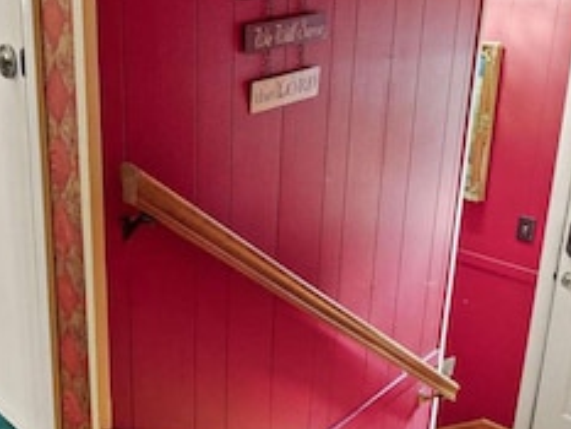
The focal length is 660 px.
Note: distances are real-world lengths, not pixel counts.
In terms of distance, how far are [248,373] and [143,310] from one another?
19.0 inches

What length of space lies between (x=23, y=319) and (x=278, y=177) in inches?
27.0

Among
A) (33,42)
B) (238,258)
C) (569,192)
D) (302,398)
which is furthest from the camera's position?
(569,192)

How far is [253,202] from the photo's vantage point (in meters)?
1.57

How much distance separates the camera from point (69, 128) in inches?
44.8

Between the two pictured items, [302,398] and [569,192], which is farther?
[569,192]

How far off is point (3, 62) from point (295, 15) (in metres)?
0.67

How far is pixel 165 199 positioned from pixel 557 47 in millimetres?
2435

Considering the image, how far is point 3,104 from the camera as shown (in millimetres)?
1278

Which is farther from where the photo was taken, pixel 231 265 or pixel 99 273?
pixel 231 265

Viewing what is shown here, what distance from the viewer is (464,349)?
12.3ft

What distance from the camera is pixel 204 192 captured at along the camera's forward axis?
4.65 ft

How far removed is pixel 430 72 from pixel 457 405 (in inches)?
91.3

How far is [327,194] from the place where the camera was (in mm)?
1827

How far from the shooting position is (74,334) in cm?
129

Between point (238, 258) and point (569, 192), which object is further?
point (569, 192)

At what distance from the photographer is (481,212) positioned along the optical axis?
3496 millimetres

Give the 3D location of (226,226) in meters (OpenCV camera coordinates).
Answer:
(-0.14, 0.02, 1.49)

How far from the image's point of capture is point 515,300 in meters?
3.55

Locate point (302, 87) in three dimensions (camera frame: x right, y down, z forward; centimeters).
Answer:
(3, -31, 160)

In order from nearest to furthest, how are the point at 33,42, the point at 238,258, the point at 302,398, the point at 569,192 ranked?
the point at 33,42 → the point at 238,258 → the point at 302,398 → the point at 569,192

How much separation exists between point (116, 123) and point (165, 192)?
160 millimetres

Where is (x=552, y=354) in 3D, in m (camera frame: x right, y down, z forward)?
(1.20, 0.64, 3.48)
